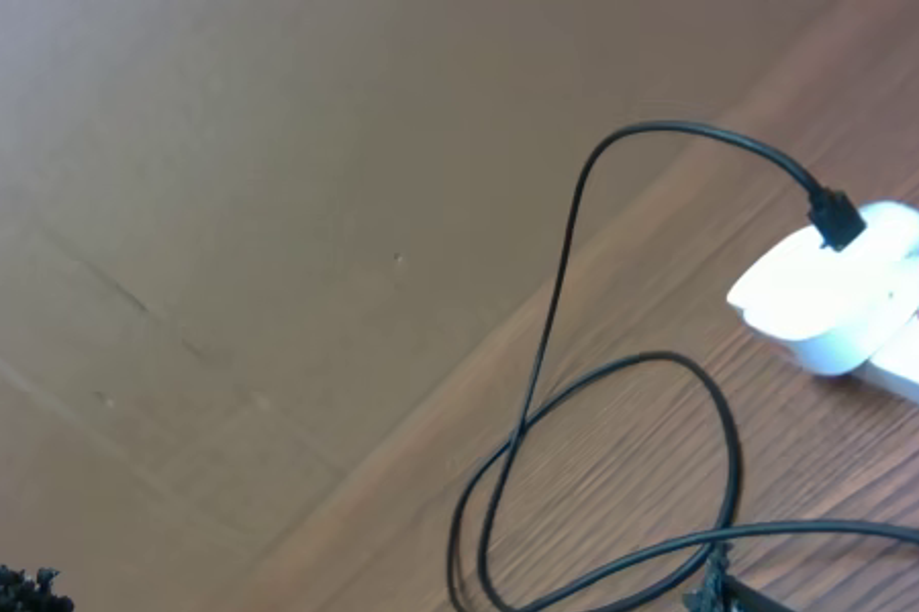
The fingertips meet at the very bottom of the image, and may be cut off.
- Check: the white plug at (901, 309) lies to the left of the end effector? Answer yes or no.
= no
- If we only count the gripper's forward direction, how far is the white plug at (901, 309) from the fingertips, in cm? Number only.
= 16.7
